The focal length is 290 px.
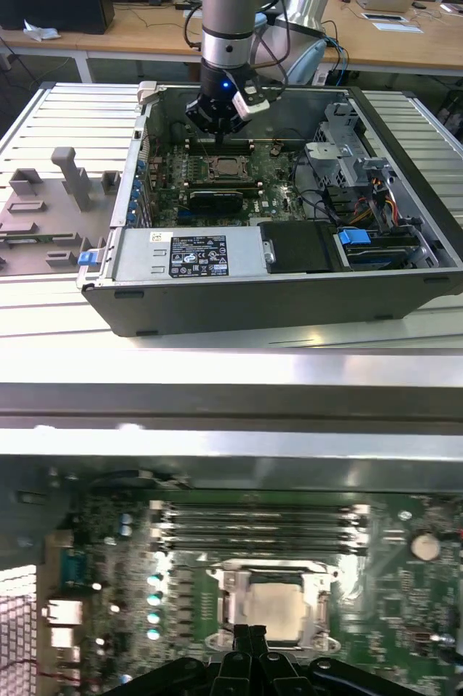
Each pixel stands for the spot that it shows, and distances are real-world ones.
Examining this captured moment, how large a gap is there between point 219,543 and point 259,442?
0.154m

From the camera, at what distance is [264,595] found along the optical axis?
8.52 inches

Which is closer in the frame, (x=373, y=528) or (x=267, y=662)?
(x=267, y=662)

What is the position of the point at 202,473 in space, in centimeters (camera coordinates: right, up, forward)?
(-1.8, 2.9, 17.8)

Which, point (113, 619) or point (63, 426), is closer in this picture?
point (63, 426)

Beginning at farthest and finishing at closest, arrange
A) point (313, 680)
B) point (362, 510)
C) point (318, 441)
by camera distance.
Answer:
point (362, 510)
point (313, 680)
point (318, 441)

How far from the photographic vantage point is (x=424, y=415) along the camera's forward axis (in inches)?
2.90

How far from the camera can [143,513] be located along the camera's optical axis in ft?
0.739

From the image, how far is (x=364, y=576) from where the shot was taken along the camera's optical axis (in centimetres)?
22.2

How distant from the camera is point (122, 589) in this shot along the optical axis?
0.741 feet

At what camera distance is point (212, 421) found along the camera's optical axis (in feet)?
0.248

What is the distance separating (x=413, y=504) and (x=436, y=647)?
11.3 centimetres

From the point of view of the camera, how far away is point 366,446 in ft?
0.246

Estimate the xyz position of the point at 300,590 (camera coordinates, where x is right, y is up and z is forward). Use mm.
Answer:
(52, -51, 216)

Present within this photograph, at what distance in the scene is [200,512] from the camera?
224 mm

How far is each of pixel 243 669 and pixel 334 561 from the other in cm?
14.4

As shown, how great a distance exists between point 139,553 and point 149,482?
5.9 centimetres

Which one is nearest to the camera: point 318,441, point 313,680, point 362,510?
point 318,441

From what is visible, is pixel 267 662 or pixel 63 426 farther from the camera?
pixel 267 662

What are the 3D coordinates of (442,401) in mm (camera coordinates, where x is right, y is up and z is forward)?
(53, 31, 73)

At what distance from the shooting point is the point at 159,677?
0.097 metres

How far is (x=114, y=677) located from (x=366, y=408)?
24.9 cm
